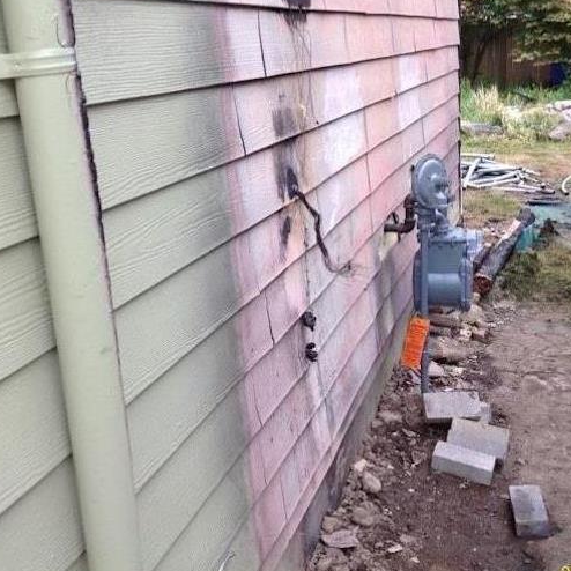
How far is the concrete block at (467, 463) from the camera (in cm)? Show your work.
Edges: (432, 455), (493, 472)
True size ~ 29.5 cm
Size in the image = sqrt((493 - 432)**2 + (472 - 455)**2) = 63 px
Focal length ~ 720 px
Distance = focal length * true size / size in the image = 720 * 29.5 / 63 = 337.1 cm
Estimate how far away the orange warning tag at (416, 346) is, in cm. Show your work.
Edges: (420, 316), (408, 369)
True size ~ 26.8 cm
Size in the image = sqrt((420 - 408)**2 + (369 - 316)**2) = 54 px
Distance = focal length * true size / size in the image = 720 * 26.8 / 54 = 357.3 cm
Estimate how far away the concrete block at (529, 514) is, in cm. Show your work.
Edges: (524, 484), (534, 538)
True size ~ 22.8 cm
Size in the image = sqrt((534 - 524)**2 + (538 - 484)**2) = 55 px
Distance = focal length * true size / size in the image = 720 * 22.8 / 55 = 298.5 cm
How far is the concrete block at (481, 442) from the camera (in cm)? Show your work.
Edges: (450, 427), (508, 446)
True size ~ 30.0 cm
Size in the image = sqrt((508 - 450)**2 + (446 - 427)**2) = 61 px
Distance = focal length * true size / size in the image = 720 * 30.0 / 61 = 354.1 cm
